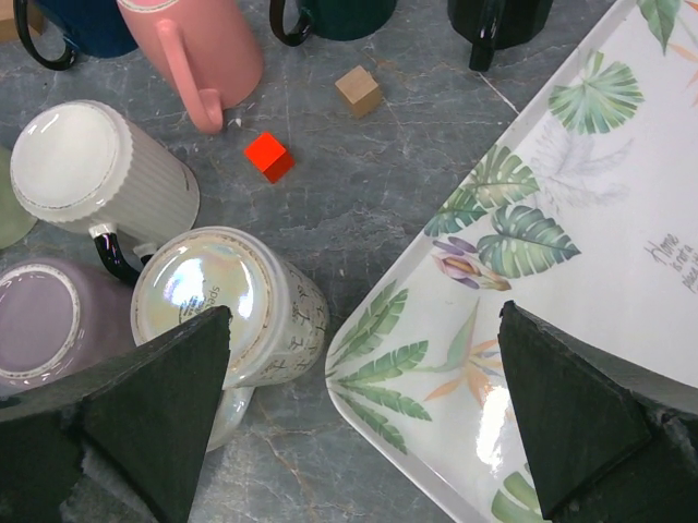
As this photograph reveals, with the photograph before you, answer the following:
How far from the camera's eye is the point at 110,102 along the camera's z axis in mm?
425

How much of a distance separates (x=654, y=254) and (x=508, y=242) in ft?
0.33

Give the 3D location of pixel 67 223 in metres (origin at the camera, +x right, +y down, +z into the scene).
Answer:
(-0.178, -0.024, 0.305)

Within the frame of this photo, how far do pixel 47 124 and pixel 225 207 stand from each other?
12.9 cm

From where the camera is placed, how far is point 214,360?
0.14 m

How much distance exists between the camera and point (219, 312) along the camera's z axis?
0.14 m

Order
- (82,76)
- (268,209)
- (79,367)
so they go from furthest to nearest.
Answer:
(82,76) > (268,209) > (79,367)

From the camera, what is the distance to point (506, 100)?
1.210 feet

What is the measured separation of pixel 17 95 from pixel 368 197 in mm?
343

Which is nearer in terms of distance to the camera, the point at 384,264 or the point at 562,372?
the point at 562,372

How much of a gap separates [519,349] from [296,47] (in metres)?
0.36

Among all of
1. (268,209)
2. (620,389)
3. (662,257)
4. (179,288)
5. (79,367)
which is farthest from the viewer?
(268,209)

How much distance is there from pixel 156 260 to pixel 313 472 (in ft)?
0.60

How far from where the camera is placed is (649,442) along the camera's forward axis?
0.223 ft

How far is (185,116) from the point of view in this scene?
410 mm

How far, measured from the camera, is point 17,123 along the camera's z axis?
1.428 feet

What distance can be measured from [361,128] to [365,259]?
0.361 ft

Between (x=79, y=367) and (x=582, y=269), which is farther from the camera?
(x=582, y=269)

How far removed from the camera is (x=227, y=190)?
0.39 m

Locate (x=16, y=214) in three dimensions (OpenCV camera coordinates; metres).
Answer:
(-0.268, -0.038, 0.390)

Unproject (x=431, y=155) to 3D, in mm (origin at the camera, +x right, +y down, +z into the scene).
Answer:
(65, -84, 368)

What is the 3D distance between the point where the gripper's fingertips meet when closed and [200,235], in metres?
0.14

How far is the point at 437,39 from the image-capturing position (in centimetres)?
39.0

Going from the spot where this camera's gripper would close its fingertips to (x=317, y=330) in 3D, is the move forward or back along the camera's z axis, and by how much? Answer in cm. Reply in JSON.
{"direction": "forward", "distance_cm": 16.2}

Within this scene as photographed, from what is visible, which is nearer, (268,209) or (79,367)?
(79,367)

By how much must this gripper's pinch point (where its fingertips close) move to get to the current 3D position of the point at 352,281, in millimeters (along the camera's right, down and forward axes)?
(-1, -2, 207)

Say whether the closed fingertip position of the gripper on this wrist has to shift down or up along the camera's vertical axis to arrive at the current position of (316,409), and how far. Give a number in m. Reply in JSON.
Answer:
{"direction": "down", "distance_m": 0.089}
